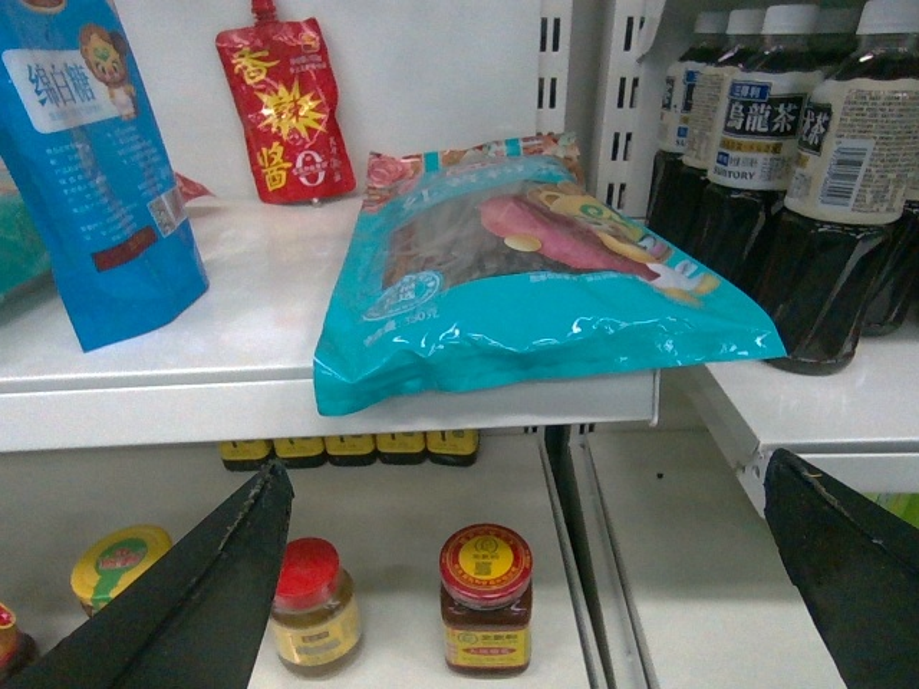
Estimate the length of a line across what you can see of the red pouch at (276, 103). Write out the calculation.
Physical span: about 9.2 cm
Edge pixels: (238, 114), (336, 86)
Apparent span = sqrt((336 - 238)^2 + (114 - 86)^2) = 102 px
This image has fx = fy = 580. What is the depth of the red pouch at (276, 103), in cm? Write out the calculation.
Depth = focal length * physical span / apparent span = 580 * 9.2 / 102 = 52.3 cm
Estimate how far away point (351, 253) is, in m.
0.370
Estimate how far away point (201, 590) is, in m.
0.071
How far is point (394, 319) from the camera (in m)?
0.264
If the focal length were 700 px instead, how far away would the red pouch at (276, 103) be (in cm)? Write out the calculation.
Depth = focal length * physical span / apparent span = 700 * 9.2 / 102 = 63.1 cm
